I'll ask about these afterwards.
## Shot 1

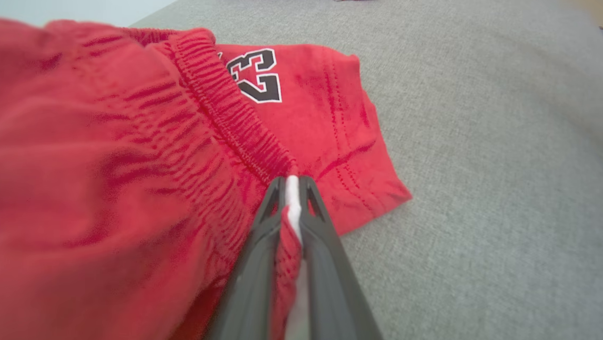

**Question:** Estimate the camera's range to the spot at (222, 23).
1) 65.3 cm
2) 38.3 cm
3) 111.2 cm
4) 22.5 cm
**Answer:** 4

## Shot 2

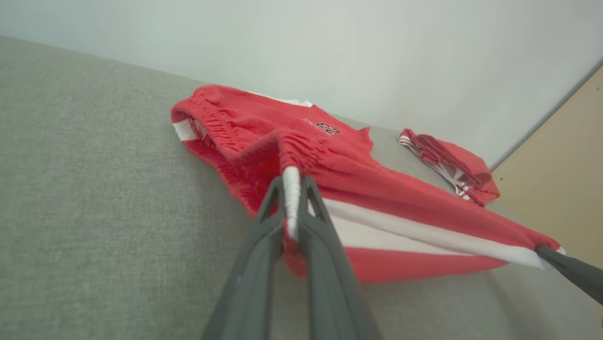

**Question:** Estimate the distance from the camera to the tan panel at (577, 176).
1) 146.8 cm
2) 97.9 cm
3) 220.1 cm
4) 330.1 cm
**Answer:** 2

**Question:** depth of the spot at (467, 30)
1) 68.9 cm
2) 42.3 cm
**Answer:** 1

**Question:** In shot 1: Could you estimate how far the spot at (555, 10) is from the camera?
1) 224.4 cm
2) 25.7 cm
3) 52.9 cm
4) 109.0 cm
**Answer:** 2

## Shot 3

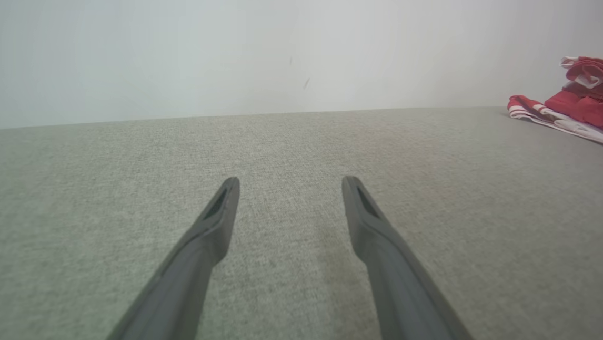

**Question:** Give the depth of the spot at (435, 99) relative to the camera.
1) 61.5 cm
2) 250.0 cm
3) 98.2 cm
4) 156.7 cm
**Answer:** 1

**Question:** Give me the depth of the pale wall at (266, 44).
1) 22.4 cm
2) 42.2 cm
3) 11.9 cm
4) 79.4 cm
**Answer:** 2

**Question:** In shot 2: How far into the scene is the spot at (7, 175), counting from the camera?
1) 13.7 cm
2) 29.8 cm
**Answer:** 1

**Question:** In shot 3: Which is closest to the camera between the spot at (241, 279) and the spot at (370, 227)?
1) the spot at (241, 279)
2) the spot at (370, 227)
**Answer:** 2

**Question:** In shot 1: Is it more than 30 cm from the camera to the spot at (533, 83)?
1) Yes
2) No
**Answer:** 2

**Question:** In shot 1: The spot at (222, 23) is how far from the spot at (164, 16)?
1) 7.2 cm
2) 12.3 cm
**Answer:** 1

